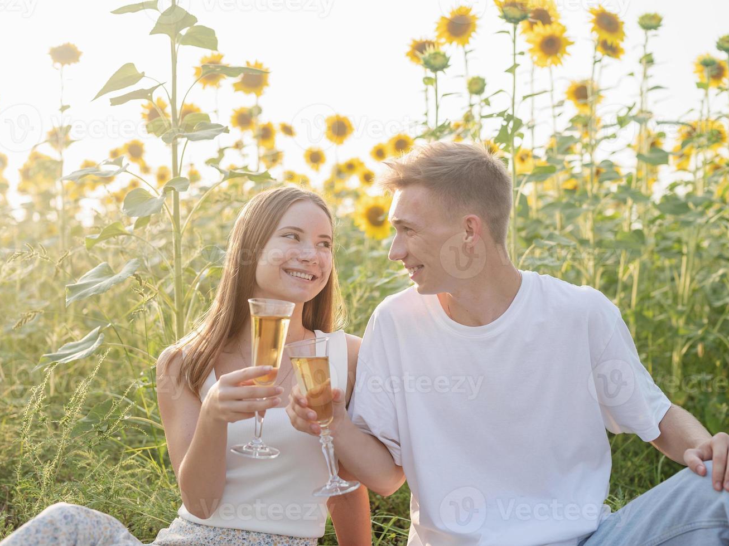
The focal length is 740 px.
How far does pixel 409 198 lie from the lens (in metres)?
2.35

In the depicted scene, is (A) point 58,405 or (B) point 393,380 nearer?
(B) point 393,380

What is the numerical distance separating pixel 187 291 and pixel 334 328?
62cm

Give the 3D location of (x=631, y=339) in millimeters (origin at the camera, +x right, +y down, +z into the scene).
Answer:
(837, 207, 2320)

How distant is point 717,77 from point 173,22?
11.3 feet

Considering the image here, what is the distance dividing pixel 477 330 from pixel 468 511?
0.54m

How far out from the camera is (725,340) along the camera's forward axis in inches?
156

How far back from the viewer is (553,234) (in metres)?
3.48

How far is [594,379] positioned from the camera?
7.47ft

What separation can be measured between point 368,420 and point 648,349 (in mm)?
2481

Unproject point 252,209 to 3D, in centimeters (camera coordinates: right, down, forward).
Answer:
(-38, -22, 251)

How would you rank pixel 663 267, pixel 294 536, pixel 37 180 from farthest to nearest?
pixel 37 180, pixel 663 267, pixel 294 536

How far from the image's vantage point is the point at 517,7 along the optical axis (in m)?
3.24

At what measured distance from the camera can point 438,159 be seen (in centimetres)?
236

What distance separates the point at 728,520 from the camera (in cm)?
189

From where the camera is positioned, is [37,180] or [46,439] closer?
[46,439]

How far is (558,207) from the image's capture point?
3943 mm

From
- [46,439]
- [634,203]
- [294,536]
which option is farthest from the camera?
[634,203]

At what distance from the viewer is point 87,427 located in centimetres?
276

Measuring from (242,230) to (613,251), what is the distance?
2.40m

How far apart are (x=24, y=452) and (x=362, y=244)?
355cm

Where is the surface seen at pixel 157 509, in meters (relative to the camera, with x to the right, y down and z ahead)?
(-0.77, 0.88, 2.74)

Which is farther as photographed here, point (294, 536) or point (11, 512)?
point (11, 512)
